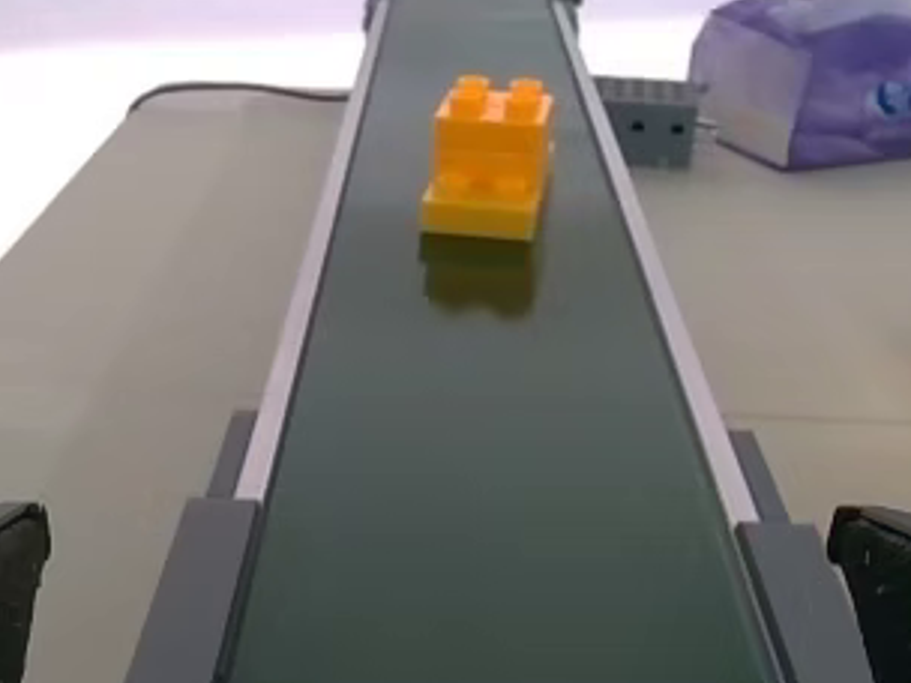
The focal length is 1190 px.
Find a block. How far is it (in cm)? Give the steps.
Location: (489, 133)
Edges: (435, 152), (545, 162)
Apparent size = sqrt((545 - 435)^2 + (162 - 152)^2) = 110 px
Physical size: about 3.0 cm
Depth = focal length * physical size / apparent size = 1190 * 3.0 / 110 = 32.5 cm
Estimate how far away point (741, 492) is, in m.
0.21
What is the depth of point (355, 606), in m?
0.17
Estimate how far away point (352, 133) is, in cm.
40.9
